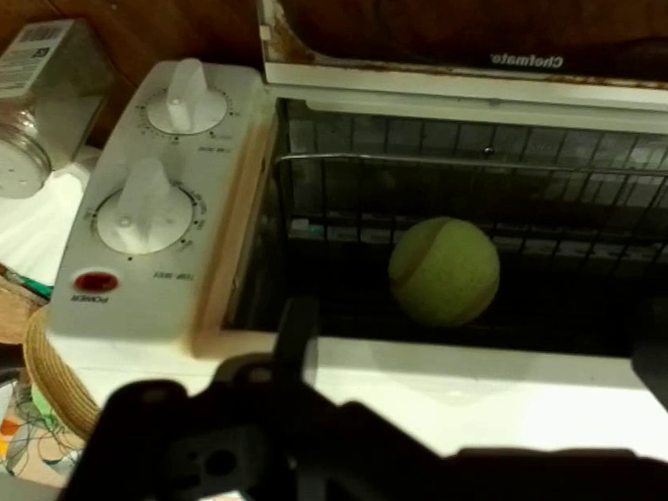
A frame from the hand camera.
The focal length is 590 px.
### How far does the camera sit from the surface at 494,368 (inches)? Format: JSON
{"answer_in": 8.9}

### Estimate the true distance between the surface at 16,440 and the surface at 494,368. Report lengths in inches. Format: JSON
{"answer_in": 24.6}

### Would you say the surface at 473,202 is behind the surface at 16,440, depth-wise, from the camera's view? Format: JSON
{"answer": false}

### Please tell me the depth of the surface at 433,140 as seen from the camera. Report lengths in inches. Format: JSON
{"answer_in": 14.1}

### For my depth test, please say which of the surface at 515,421 and the surface at 582,5 is the farther object. Format: JSON
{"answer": "surface at 582,5"}

### Along the viewing direction, how far away is the surface at 390,114 (inches)? Format: JSON
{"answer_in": 13.1}

